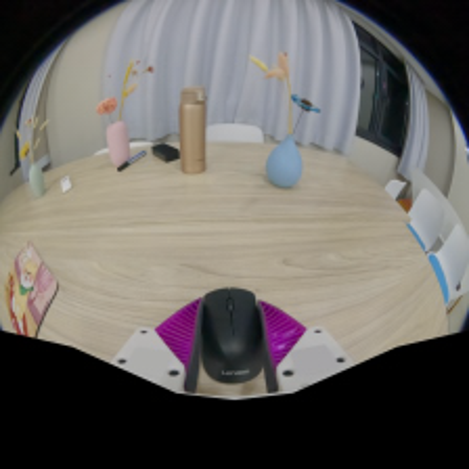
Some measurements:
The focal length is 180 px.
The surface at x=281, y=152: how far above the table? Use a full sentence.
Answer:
The surface at x=281, y=152 is 8.7 cm above the table.
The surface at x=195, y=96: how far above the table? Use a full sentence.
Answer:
Relative to the table, the height of the surface at x=195, y=96 is 19.6 cm.
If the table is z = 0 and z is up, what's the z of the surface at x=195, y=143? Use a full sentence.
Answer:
Measured up from the table, the surface at x=195, y=143 is at 7.9 cm.
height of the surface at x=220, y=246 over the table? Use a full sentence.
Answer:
The surface at x=220, y=246 is 0.0 cm above the table.
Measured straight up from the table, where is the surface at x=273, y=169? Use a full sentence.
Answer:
Measured up from the table, the surface at x=273, y=169 is at 4.8 cm.
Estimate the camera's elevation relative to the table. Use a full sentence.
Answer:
The camera is 19.9 cm above the table.
